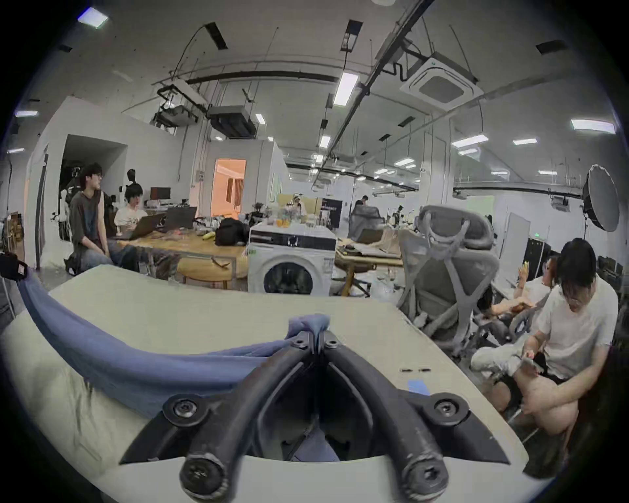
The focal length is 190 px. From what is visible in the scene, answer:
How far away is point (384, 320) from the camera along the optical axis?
0.80 m

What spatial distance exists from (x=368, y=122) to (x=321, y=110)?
2.05 m

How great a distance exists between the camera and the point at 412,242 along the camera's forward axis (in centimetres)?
82.7

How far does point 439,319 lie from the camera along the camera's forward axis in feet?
2.38

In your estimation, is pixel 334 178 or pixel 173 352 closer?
pixel 173 352

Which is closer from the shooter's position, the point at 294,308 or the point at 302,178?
the point at 294,308

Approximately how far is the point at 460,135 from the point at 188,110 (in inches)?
355.33

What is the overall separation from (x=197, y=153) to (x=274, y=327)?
20.519 ft

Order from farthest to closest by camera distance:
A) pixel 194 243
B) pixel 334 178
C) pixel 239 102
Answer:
1. pixel 334 178
2. pixel 239 102
3. pixel 194 243

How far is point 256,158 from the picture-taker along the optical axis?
5401mm

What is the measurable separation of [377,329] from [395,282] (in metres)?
2.36

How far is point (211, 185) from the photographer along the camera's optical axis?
17.668 feet

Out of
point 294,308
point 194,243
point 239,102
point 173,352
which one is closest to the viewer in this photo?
point 173,352

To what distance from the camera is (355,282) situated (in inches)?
91.11

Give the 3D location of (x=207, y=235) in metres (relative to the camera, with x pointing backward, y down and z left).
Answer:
(-1.170, -0.116, 0.748)

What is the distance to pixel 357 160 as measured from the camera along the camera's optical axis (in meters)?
8.07

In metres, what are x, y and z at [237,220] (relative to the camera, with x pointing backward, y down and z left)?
(-1.140, -0.202, 0.505)

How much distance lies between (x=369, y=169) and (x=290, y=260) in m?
8.52

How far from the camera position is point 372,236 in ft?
5.10

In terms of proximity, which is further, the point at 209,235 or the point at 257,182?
the point at 257,182

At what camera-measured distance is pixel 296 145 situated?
7.63 m

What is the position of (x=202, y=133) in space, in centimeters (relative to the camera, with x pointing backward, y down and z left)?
(-446.6, -380.0, 358.8)

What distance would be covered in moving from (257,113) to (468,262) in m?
8.60
